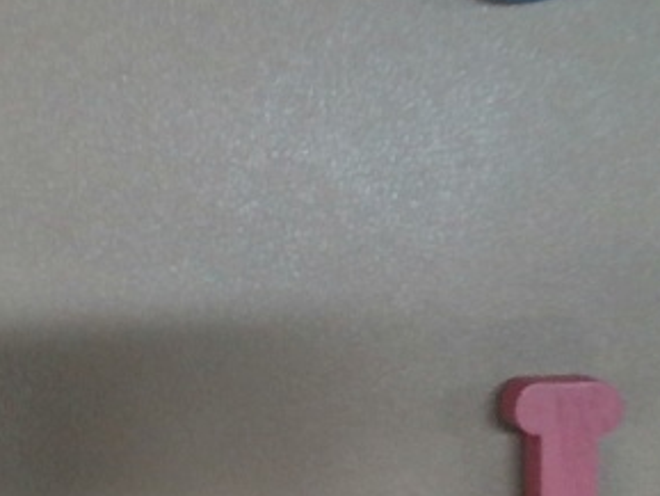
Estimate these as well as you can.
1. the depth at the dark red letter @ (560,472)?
0.146 m.
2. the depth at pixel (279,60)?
0.147 m.
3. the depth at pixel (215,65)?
0.145 m.
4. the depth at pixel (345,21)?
0.149 m.
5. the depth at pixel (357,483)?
0.147 m.
